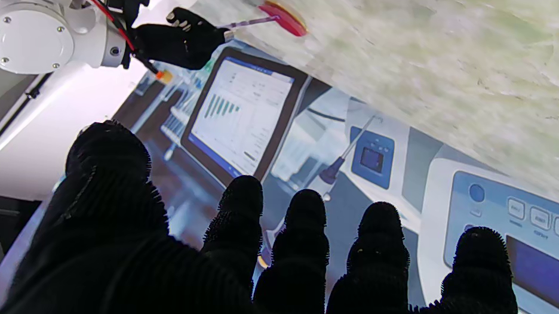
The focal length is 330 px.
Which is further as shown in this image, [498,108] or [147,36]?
[147,36]

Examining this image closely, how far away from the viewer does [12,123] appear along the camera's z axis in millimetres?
1360

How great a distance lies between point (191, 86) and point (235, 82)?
0.191 meters

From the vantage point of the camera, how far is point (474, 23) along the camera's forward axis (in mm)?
226

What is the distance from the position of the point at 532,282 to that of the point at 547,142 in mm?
287

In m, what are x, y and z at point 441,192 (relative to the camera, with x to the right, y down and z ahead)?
(0.304, 0.066, 0.615)

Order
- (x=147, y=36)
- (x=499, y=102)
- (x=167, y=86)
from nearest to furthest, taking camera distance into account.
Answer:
(x=499, y=102) < (x=147, y=36) < (x=167, y=86)

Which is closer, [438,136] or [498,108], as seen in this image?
[498,108]

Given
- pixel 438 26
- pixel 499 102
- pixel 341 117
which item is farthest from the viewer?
pixel 341 117

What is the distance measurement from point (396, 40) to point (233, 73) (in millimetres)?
752

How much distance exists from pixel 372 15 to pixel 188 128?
82.5 centimetres

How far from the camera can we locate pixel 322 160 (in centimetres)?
76.1

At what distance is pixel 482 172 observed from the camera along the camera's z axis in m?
0.593

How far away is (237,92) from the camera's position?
97.5cm

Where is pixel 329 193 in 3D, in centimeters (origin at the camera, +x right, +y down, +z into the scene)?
(11.2, 7.9, 72.8)

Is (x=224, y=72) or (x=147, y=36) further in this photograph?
(x=224, y=72)

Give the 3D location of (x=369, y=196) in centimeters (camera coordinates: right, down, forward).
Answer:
(18.8, 7.9, 68.1)

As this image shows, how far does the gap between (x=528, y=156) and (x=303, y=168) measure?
45.7 centimetres

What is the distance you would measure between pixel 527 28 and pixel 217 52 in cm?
100.2

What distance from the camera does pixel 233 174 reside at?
882 millimetres

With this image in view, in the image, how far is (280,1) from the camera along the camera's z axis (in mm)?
415

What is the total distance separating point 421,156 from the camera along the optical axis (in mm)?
656

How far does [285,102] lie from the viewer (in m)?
0.872
